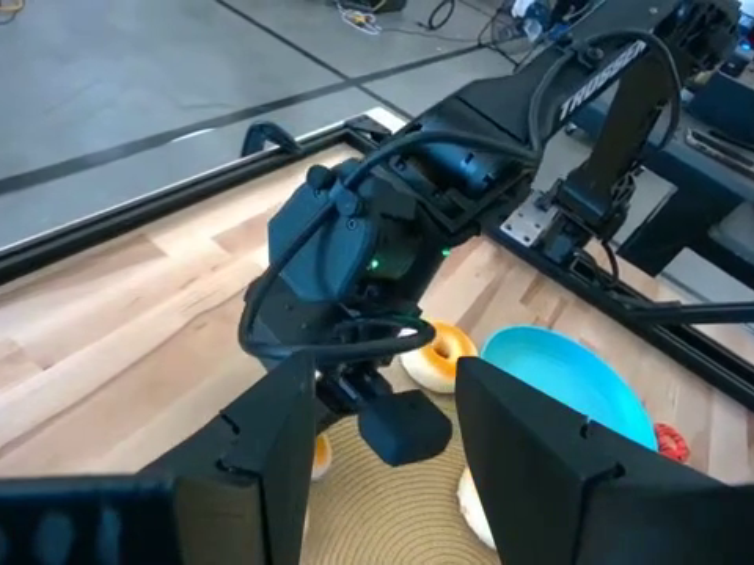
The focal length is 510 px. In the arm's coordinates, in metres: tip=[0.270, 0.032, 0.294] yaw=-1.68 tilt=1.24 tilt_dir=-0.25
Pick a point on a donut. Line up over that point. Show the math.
Donut: pixel (431, 361)
Going straight down, the gripper lands: below the picture
Offset right in the picture: about 0.173 m
Offset up in the picture: about 0.259 m
Picture right, in the arm's axes = (cos(yaw), sin(yaw)) = (cos(-1.68), sin(-1.68)) = (-0.109, -0.994)
Picture up, in the arm's axes = (-sin(yaw), cos(yaw)) = (0.994, -0.109)
Move = offset right * picture right + offset up * picture up = 0.173 * (-0.109, -0.994) + 0.259 * (0.994, -0.109) = (0.239, -0.200) m
Target = tip + move = (0.270, 0.032) + (0.239, -0.200) = (0.509, -0.168) m
Distance to move = sqrt(0.239^2 + (-0.200)^2) = 0.312 m
Lined up before moving (within 0.02 m)? 0.312 >= 0.02, so no
